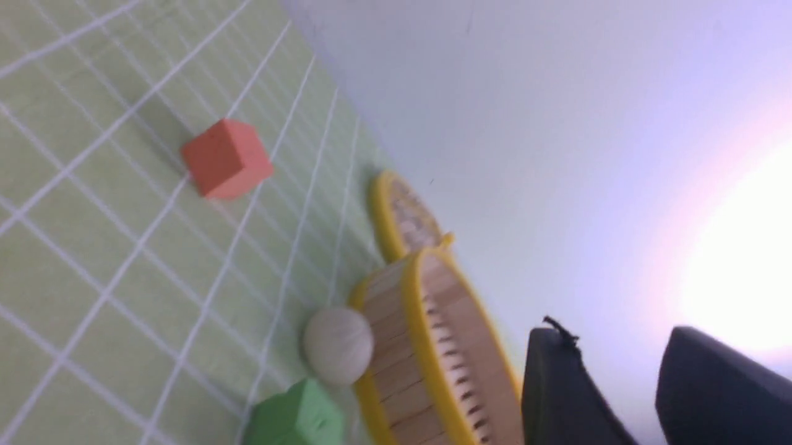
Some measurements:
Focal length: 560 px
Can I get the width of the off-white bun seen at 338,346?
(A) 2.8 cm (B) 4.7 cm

(B) 4.7 cm

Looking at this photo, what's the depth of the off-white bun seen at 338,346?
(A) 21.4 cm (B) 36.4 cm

(B) 36.4 cm

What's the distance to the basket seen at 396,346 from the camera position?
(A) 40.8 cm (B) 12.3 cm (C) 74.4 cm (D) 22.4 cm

(A) 40.8 cm

